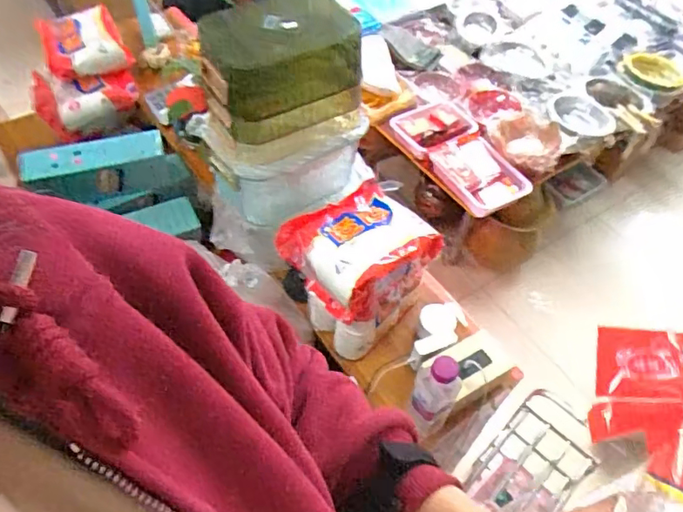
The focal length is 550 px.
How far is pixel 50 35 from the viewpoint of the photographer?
4.734ft

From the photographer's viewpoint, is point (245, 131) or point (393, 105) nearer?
point (245, 131)

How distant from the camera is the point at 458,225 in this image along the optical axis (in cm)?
234.9

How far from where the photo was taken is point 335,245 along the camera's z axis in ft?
2.918

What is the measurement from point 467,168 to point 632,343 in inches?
69.37

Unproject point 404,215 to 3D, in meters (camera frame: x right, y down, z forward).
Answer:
(0.111, -0.071, 0.953)

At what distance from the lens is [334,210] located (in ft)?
3.118

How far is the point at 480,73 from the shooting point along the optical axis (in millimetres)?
2417

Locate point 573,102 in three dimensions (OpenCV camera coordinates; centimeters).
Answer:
(92.9, -61.4, 215.9)

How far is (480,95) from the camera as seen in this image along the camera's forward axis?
240.1cm

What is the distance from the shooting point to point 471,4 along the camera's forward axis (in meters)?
2.623

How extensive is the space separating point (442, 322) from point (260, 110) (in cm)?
50.0

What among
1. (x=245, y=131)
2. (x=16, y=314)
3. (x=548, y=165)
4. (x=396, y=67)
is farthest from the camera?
(x=396, y=67)

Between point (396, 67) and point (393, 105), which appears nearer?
point (393, 105)

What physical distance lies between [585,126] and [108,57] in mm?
1707

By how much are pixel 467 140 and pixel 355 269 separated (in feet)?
4.604

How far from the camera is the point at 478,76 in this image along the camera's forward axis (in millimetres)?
2427

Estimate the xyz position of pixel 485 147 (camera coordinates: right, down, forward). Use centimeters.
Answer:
(54.8, -41.1, 205.8)

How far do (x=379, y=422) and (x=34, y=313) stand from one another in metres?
0.250

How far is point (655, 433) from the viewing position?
10.19 inches

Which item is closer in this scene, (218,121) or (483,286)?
(218,121)

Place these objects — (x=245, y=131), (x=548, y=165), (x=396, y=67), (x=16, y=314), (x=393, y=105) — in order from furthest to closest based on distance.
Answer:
(x=396, y=67)
(x=393, y=105)
(x=548, y=165)
(x=245, y=131)
(x=16, y=314)

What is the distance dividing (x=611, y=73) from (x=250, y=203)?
83.31 inches
